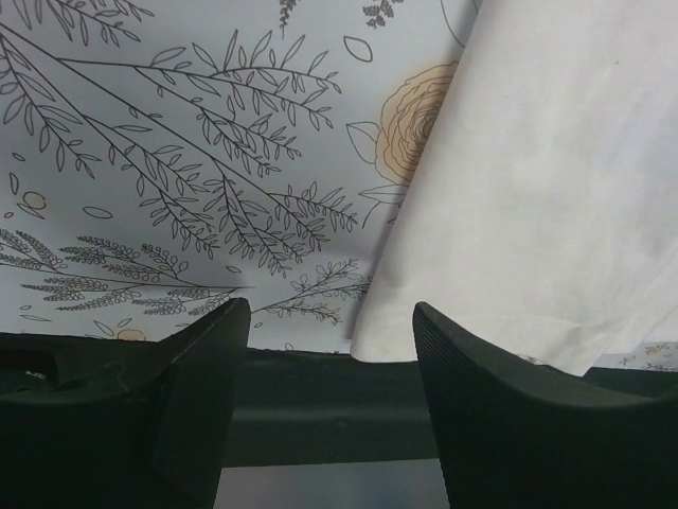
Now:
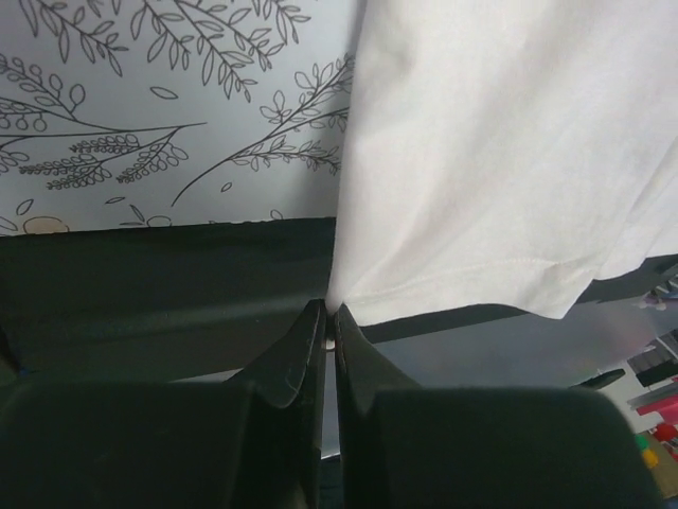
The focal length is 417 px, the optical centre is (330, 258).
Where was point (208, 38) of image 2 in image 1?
[267, 245]
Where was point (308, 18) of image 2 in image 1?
[329, 240]
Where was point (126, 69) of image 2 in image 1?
[216, 256]
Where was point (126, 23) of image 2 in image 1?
[223, 236]
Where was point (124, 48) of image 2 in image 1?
[218, 246]
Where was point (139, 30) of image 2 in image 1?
[229, 239]
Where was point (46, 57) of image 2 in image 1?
[174, 248]
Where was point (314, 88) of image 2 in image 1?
[327, 274]
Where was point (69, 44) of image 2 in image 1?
[189, 242]
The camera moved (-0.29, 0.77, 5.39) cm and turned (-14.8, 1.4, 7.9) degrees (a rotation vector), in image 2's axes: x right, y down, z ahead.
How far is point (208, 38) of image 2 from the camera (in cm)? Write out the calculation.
In image 1: (267, 245)
Lens distortion: small
Without the rotation = (267, 245) rotated by (14.8, -1.4, -7.9) degrees = (245, 144)
Parallax in y = 144 - 38 = 106 px
Pixels from centre = 144 - 258 = -114 px
Depth = (focal length * move down - pixels from centre * move ahead) / parallax = (417 * 0.77 - (-114) * 5.39) / 106 = (321.09 - (-614.46)) / 106 = 935.55 / 106 = 8.8 cm
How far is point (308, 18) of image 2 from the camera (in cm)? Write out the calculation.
In image 1: (329, 240)
Lens distortion: small
Without the rotation = (329, 240) rotated by (14.8, -1.4, -7.9) degrees = (308, 130)
Parallax in y = 130 - 18 = 112 px
Pixels from centre = 130 - 258 = -128 px
Depth = (focal length * move down - pixels from centre * move ahead) / parallax = (417 * 0.77 - (-128) * 5.39) / 112 = (321.09 - (-689.92)) / 112 = 1011.01 / 112 = 9.0 cm
